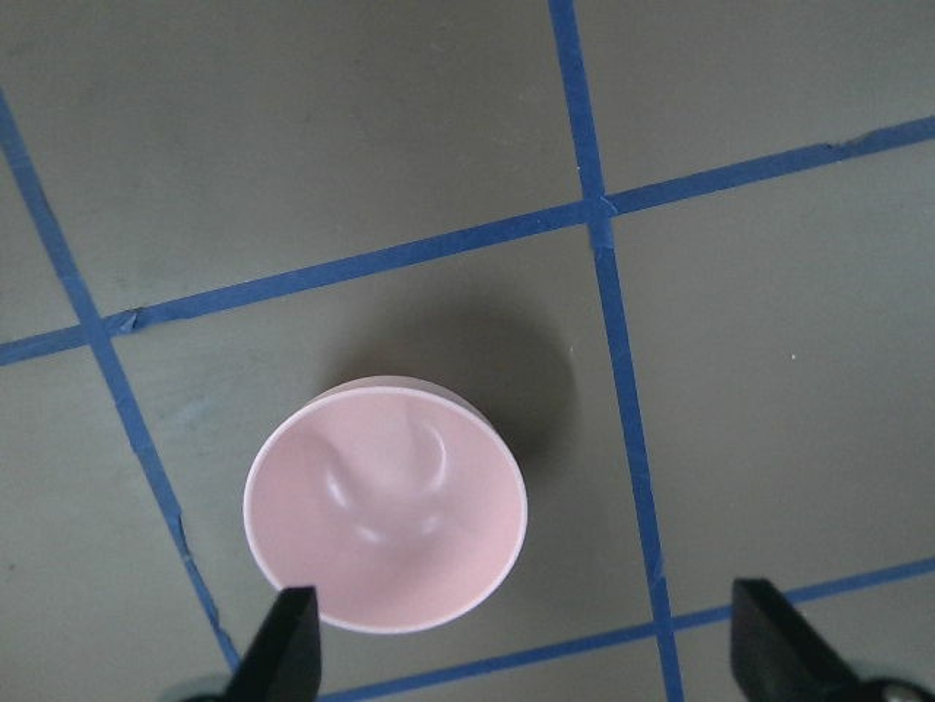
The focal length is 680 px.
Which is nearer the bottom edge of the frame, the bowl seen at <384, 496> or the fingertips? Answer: the fingertips
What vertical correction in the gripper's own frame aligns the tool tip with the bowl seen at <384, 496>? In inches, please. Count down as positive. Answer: 1.3
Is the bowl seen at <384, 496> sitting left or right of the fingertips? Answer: left
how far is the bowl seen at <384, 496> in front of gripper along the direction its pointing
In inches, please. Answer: 6.9
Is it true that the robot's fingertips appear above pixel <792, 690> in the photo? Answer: yes
